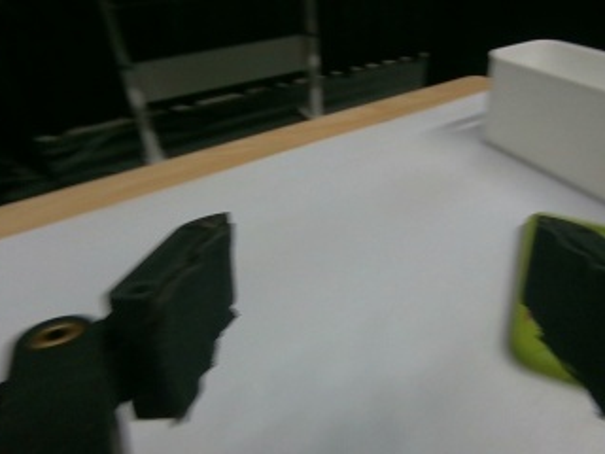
> depth of the spot at (547, 360)
a. 22 centimeters
b. 15 centimeters
c. 9 centimeters
a. 22 centimeters
> Would you say the spot at (424, 360) sits under 51 centimeters away from the camera?
a. Yes
b. No
a. Yes
> Using depth, how far is the spot at (188, 271) from the spot at (267, 195)?
a. 50 centimeters
b. 31 centimeters
b. 31 centimeters
> I want to know how far the spot at (114, 125) is from the camera.
a. 204 centimeters
b. 46 centimeters
c. 97 centimeters
d. 22 centimeters
a. 204 centimeters
> i need the depth for the spot at (543, 169)
a. 38 centimeters
b. 60 centimeters
a. 38 centimeters
